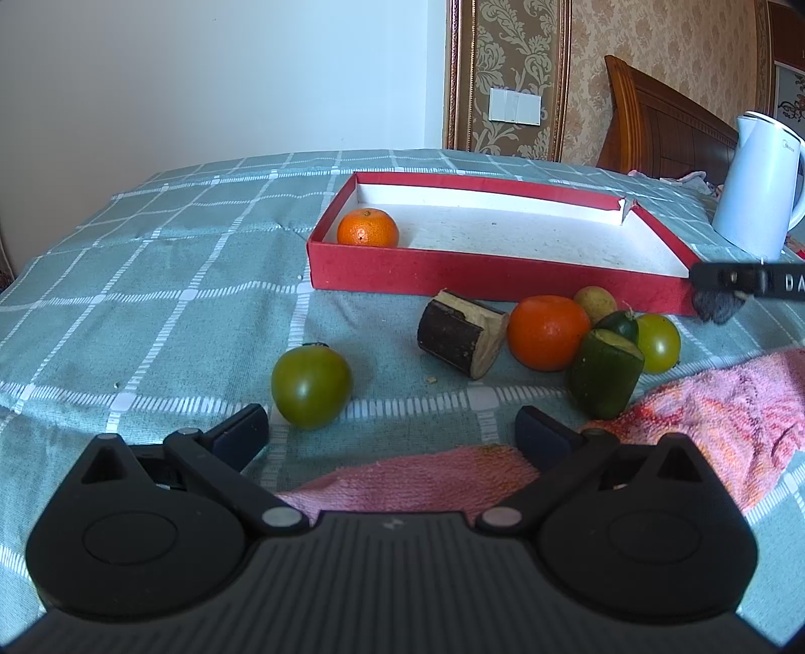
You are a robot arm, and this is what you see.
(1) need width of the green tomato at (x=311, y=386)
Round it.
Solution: 0.03 meters
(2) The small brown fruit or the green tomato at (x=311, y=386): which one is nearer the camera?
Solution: the green tomato
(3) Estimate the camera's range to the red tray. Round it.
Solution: 0.22 meters
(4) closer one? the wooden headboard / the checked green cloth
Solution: the checked green cloth
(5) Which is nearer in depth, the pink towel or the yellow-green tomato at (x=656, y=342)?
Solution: the pink towel
